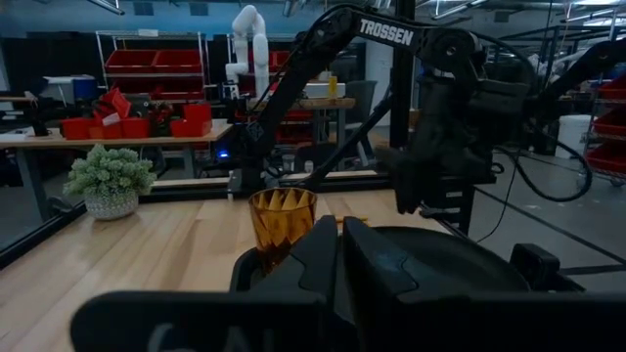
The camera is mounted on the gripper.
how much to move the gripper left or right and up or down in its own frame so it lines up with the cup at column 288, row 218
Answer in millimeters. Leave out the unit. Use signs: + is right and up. (-45, -124)
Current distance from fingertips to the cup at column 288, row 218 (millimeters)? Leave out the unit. 286
